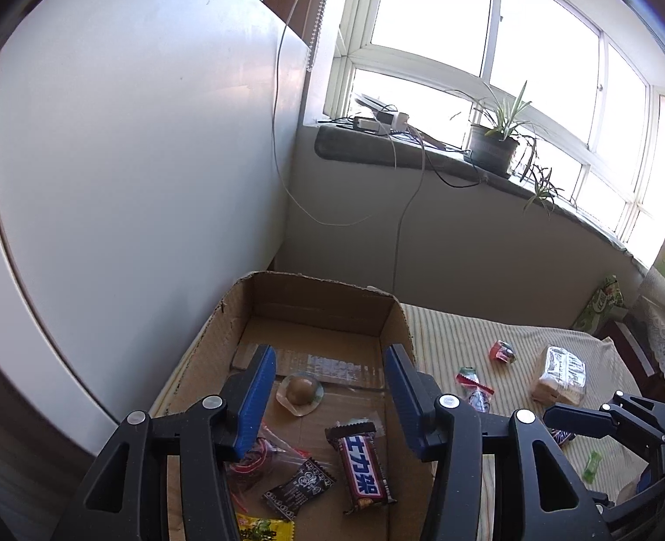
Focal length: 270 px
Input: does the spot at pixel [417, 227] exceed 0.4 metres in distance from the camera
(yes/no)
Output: yes
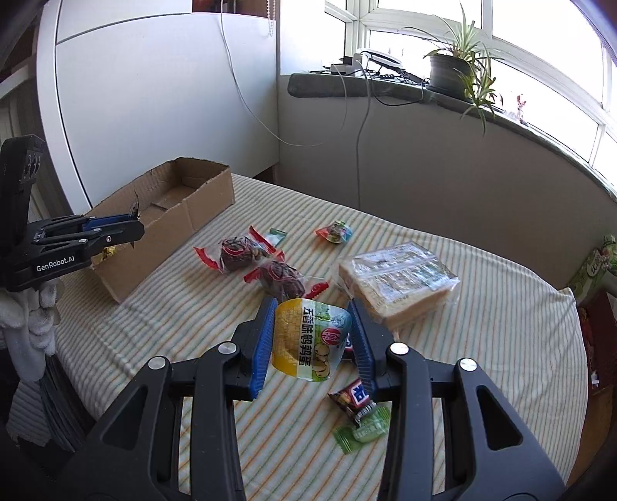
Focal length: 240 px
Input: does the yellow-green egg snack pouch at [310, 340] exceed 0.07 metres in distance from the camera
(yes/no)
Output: yes
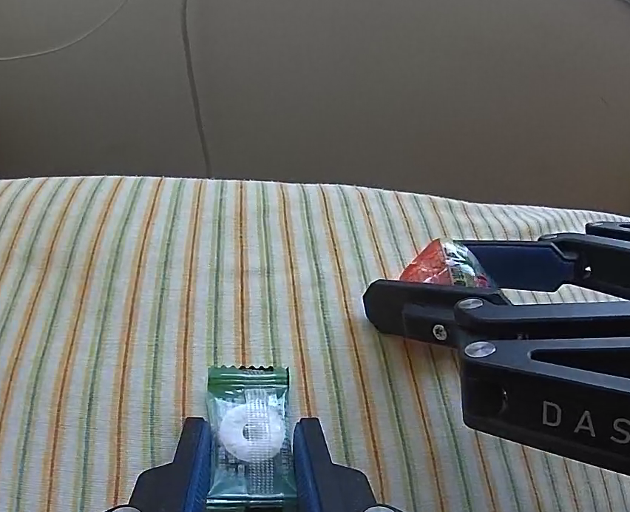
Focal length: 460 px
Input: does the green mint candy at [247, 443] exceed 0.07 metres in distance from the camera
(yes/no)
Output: yes
